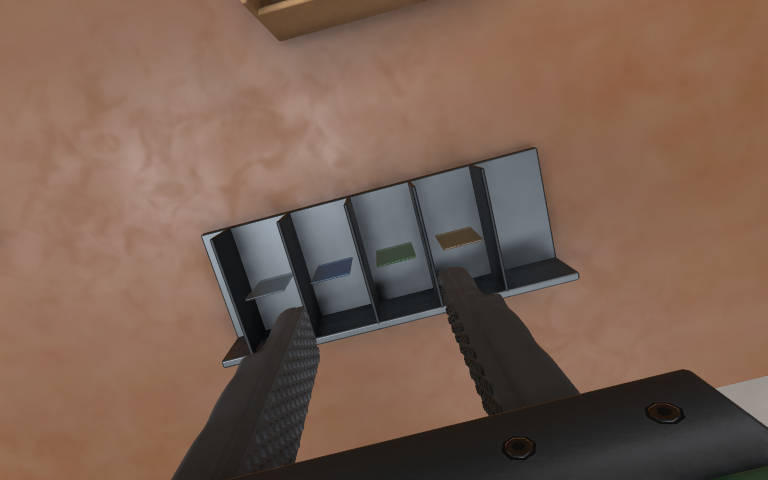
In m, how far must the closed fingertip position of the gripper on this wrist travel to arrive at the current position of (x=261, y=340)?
0.209

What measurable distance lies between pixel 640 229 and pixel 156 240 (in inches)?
15.99

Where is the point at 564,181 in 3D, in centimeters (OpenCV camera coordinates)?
(14.8, -4.8, 36.6)

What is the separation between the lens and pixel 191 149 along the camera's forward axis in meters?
0.354

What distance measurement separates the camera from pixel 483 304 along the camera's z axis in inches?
5.36

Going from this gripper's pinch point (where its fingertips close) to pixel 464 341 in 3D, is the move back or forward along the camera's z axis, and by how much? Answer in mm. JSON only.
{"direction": "back", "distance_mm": 51}

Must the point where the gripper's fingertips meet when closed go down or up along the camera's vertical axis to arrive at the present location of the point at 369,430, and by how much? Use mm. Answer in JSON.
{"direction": "down", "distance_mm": 147}

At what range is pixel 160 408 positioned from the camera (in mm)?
404

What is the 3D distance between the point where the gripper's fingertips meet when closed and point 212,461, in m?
0.096

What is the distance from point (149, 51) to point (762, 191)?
50.5cm

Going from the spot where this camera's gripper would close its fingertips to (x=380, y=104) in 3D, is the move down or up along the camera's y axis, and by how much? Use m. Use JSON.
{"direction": "up", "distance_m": 0.137}

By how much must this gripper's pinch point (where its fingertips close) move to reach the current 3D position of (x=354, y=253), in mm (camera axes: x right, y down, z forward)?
(-22, -20, 184)

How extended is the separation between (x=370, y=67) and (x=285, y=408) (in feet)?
0.926

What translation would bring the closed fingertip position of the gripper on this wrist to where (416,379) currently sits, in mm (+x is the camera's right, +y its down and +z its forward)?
(32, 96, 220)

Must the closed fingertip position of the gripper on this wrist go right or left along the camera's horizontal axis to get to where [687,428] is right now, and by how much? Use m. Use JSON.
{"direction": "right", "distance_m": 0.042}

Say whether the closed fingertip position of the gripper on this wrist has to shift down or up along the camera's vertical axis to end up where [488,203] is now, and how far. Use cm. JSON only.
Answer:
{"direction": "up", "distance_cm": 5.7}

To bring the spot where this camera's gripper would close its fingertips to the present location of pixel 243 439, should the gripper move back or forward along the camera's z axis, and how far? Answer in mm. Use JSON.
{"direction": "back", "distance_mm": 82}

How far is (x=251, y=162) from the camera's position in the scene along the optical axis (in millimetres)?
357

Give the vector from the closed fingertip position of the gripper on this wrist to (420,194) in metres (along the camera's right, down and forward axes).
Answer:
(0.032, -0.067, 0.175)

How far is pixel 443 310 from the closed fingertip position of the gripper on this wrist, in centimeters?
16.1
